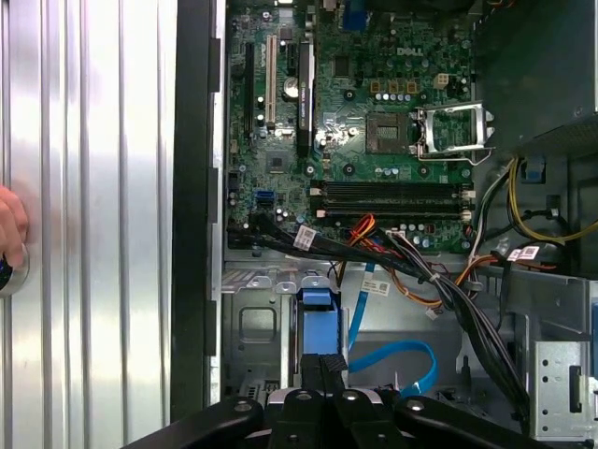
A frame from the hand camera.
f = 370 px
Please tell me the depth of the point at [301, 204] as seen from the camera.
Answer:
I'd say 36.8 cm.
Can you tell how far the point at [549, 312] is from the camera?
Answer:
Roughly 26.0 cm.
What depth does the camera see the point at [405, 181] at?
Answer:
Close to 37.0 cm.
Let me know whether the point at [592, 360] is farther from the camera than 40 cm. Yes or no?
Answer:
No.
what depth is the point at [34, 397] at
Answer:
Approximately 37.5 cm.
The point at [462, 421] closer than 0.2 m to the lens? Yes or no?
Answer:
Yes.
